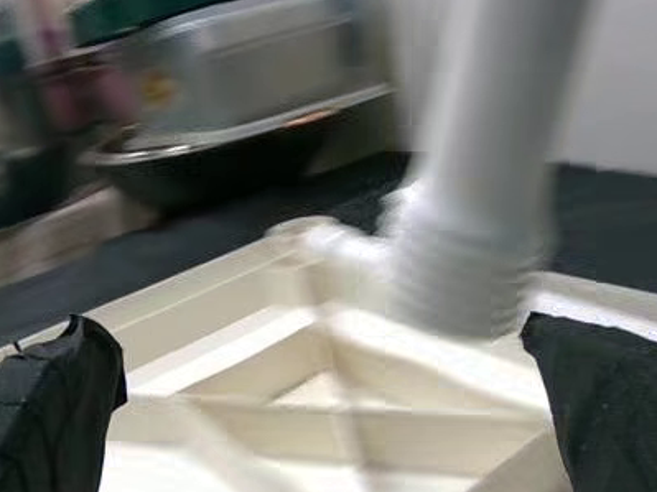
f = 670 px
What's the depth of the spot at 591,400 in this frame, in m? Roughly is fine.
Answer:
0.09
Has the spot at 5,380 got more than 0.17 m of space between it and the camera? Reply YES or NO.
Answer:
NO
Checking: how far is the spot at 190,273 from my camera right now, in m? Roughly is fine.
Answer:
0.51
